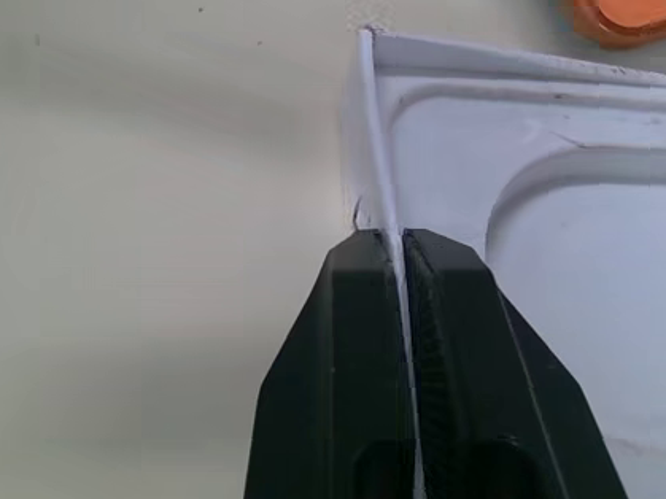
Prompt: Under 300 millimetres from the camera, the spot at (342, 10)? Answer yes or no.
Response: yes

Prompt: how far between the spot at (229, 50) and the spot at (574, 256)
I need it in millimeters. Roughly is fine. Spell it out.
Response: eighty-two millimetres

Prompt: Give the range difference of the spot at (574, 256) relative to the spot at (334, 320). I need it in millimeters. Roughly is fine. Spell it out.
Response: forty-two millimetres

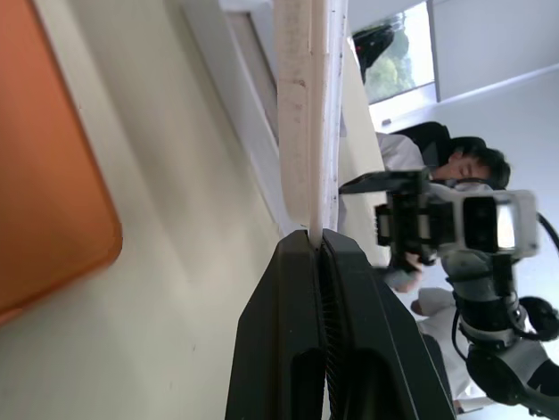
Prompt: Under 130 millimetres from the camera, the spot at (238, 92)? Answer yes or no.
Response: no

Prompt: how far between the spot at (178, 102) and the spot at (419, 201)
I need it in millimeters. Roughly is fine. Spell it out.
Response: two hundred two millimetres

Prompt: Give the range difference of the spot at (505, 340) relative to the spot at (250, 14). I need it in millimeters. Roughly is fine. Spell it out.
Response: one hundred seven millimetres

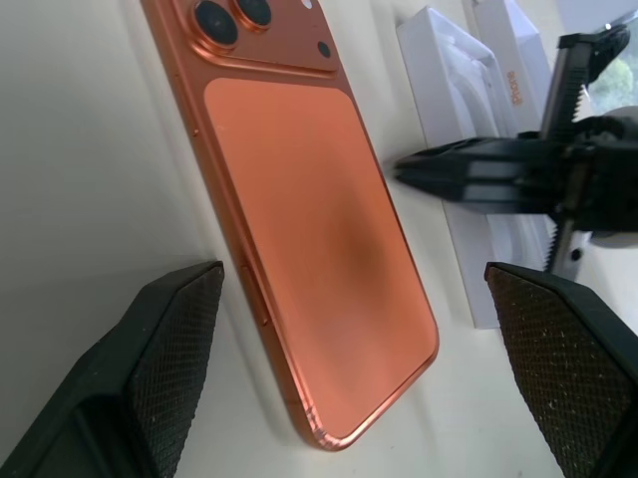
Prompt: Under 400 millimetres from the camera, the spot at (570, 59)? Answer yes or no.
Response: yes

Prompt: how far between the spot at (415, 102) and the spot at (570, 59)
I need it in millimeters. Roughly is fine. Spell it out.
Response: seventy-two millimetres

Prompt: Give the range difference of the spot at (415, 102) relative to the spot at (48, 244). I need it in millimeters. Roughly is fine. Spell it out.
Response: one hundred thirty-three millimetres

